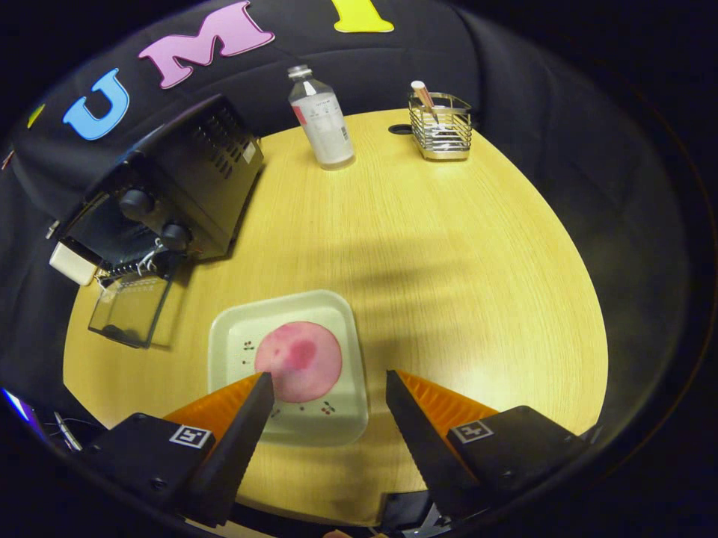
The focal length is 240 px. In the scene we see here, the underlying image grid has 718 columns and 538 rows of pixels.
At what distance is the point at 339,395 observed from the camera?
170mm

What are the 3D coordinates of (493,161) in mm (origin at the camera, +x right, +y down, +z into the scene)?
(213, -189, 302)

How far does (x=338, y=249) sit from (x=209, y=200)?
0.167 m

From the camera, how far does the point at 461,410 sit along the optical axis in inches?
3.41

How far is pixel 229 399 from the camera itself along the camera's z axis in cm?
9.5

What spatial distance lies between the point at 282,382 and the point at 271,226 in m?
0.228

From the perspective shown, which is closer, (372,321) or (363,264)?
(372,321)

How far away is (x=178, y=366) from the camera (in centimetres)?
21.2

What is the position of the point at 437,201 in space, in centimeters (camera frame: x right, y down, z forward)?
(9.5, -9.2, 27.2)

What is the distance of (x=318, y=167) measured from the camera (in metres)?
0.376

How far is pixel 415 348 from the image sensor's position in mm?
183

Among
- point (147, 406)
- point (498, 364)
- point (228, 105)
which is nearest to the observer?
point (498, 364)

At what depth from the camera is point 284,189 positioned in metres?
0.360

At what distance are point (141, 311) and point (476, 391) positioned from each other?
1.506 ft

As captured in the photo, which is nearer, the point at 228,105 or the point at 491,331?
the point at 491,331

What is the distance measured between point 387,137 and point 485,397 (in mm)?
470

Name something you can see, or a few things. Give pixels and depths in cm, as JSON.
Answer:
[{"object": "toaster oven", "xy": [168, 194], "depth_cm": 17.9}, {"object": "pink food", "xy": [299, 360], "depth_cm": 19.4}, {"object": "plate", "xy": [229, 336], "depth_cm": 22.5}]

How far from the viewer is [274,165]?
16.68 inches
